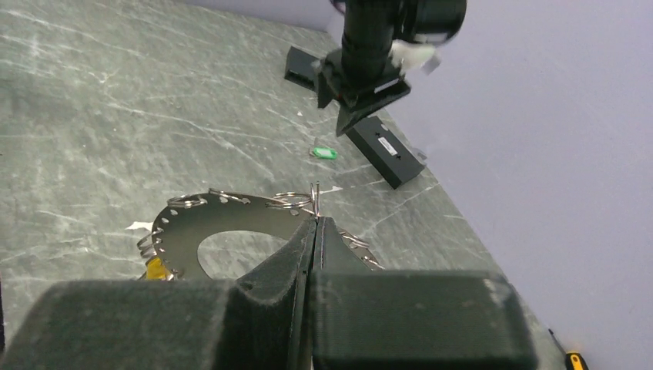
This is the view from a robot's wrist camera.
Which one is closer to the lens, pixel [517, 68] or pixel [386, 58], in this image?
pixel [386, 58]
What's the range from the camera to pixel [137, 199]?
around 397 mm
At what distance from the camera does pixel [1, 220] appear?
around 321 mm
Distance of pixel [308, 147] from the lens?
around 603 mm
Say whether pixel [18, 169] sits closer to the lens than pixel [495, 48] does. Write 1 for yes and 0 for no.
1
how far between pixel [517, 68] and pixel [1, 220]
around 766 mm
